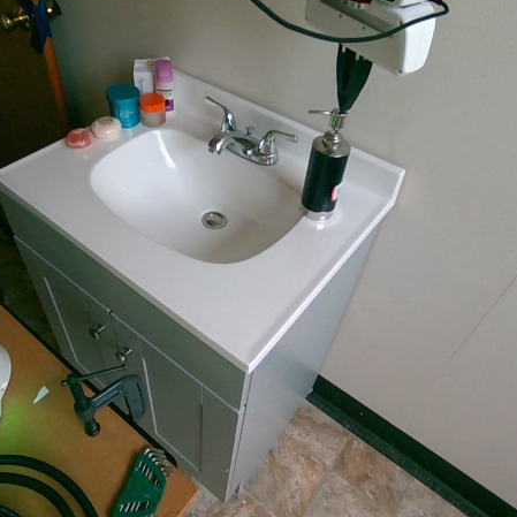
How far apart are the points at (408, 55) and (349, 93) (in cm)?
12.5
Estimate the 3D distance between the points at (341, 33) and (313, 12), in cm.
6.2
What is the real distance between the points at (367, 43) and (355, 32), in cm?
2.5
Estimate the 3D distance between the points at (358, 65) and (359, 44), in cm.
3.1
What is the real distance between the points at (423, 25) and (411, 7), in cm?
2.5
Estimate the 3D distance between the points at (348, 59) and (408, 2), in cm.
13.5
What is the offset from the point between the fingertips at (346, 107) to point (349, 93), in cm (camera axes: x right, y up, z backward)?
-0.4, 1.0, 3.4
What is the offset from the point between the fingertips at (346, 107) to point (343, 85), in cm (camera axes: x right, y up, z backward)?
-1.2, 2.2, 3.0
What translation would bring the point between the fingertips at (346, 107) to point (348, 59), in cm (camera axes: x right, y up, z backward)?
-1.3, 4.9, 5.7
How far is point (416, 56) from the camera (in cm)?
52.5
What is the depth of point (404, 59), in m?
0.525
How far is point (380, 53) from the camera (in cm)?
55.5
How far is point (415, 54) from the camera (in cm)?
52.2
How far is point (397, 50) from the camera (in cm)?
53.1
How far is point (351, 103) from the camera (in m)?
0.660
